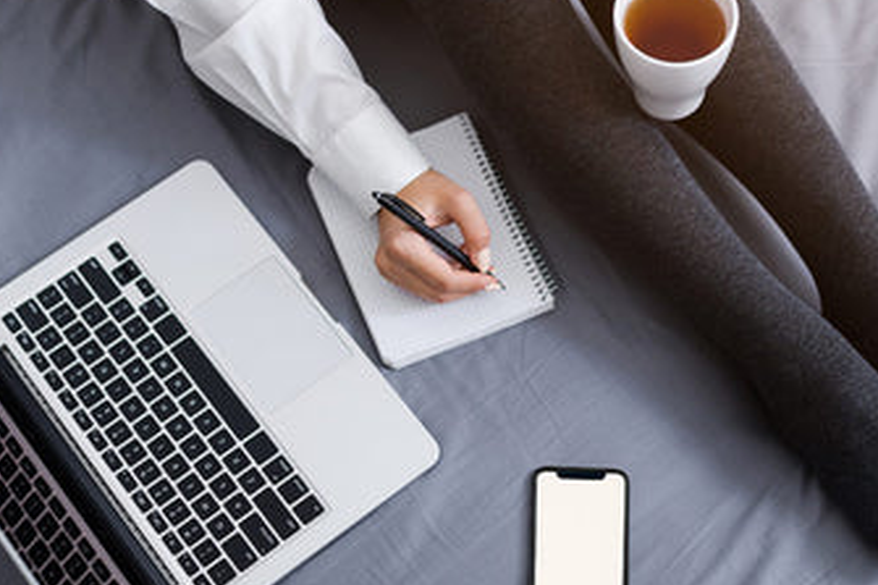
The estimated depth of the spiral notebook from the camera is 110.0 centimeters.
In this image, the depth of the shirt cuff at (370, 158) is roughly 108.9 centimeters.
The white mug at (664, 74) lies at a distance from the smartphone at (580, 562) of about 36.1 centimeters.
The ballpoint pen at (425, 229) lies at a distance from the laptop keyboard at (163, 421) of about 24.1 centimeters.
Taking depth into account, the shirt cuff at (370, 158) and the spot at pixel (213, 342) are 18.2 centimeters apart.
